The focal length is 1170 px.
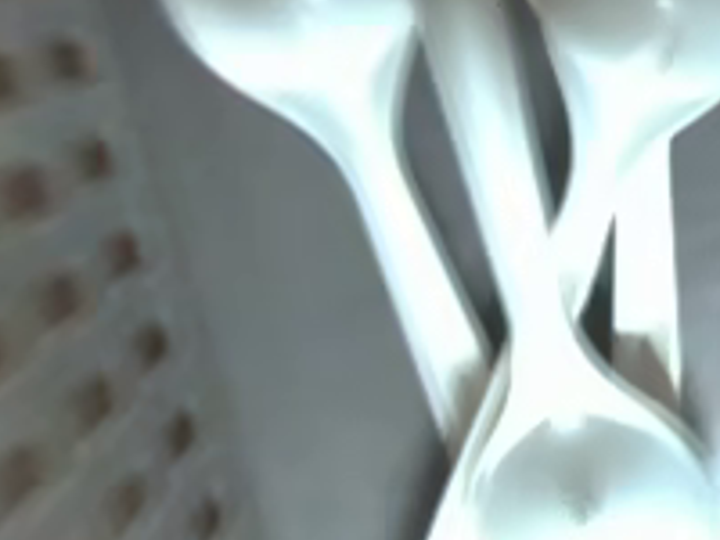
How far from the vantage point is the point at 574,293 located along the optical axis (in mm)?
176

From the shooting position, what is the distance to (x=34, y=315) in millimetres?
144

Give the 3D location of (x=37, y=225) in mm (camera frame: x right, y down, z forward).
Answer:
(-38, -6, 149)

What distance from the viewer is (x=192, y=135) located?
183 millimetres

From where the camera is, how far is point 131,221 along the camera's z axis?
17.6cm

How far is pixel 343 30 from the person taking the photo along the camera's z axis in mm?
170

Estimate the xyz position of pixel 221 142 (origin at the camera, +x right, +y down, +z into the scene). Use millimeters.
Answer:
(-20, -20, 183)

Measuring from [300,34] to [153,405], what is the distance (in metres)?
0.056

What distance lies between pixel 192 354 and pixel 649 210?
7.3 centimetres

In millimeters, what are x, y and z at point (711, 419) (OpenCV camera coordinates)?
(56, 24, 183)

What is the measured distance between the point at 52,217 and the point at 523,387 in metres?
0.072

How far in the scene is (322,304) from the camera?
0.186m

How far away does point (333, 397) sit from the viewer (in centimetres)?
19.0

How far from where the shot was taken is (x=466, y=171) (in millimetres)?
175

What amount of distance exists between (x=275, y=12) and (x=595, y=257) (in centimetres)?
5.9

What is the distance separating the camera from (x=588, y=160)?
169 mm

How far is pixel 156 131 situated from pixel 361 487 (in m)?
0.065

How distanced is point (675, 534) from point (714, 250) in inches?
1.76
